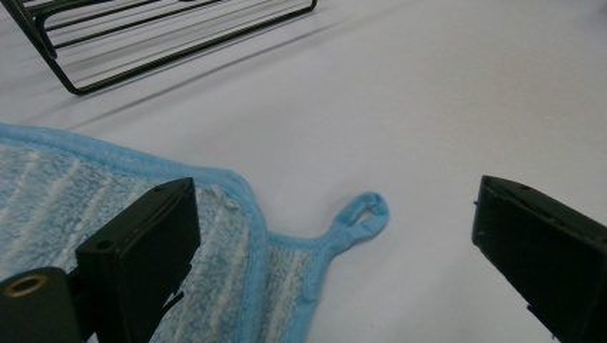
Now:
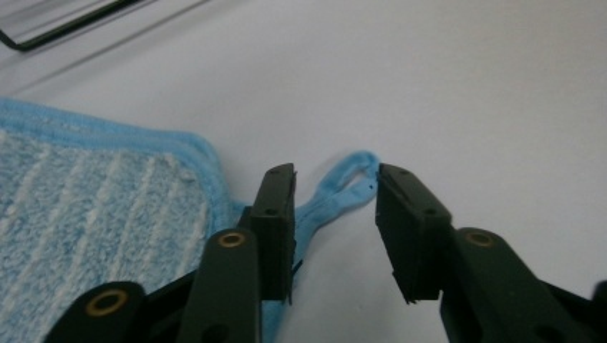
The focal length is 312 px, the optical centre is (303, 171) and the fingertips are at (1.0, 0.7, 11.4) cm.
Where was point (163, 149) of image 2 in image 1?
[209, 182]
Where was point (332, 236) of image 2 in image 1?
[346, 263]
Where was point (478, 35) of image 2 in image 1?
[461, 102]
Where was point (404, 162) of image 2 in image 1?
[404, 203]
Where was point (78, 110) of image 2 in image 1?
[131, 147]
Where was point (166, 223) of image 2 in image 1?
[214, 243]
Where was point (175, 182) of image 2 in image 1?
[220, 209]
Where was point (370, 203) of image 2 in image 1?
[377, 237]
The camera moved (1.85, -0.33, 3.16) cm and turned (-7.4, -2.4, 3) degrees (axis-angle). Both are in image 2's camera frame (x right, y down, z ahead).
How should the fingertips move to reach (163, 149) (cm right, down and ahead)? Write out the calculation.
In image 1: (209, 182)
Lens distortion: small
Corrected for the turn = (209, 182) rotated by (7.4, 2.4, -3) degrees = (223, 146)
Disparity in x = 223 - 163 = 60 px
Pixels from centre = 223 - 303 = -80 px
Depth = (focal length · move right - pixels from centre · move ahead) / disparity = (312 · 1.85 - (-80) · 3.16) / 60 = (577.2 - (-252.8)) / 60 = 830 / 60 = 13.8 cm
Right of the camera = (x - centre x) · depth / focal length = (163 - 303) · 13.8 / 312 = -6.2 cm
Down from the camera = (y - centre y) · depth / focal length = (149 - 171) · 13.8 / 312 = -1.0 cm
Offset = (right, down, depth) - fingertips = (-6.2, -1.0, 13.8) - (1.0, 0.7, 11.4) = (-7.2, -1.7, 2.4) cm
Between the fingers? no
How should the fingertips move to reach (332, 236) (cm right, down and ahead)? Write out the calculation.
In image 1: (346, 263)
Lens distortion: small
Corrected for the turn = (346, 263) rotated by (7.4, 2.4, -3) degrees = (362, 218)
Disparity in x = 362 - 332 = 30 px
Pixels from centre = 362 - 303 = 59 px
Depth = (focal length · move right - pixels from centre · move ahead) / disparity = (312 · 1.85 - 59 · 3.16) / 30 = (577.2 - 186.44) / 30 = 390.76 / 30 = 13.0 cm
Right of the camera = (x - centre x) · depth / focal length = (332 - 303) · 13.0 / 312 = 1.2 cm
Down from the camera = (y - centre y) · depth / focal length = (236 - 171) · 13.0 / 312 = 2.7 cm
Offset = (right, down, depth) - fingertips = (1.2, 2.7, 13.0) - (1.0, 0.7, 11.4) = (0.2, 2.0, 1.6) cm
Between the fingers? no
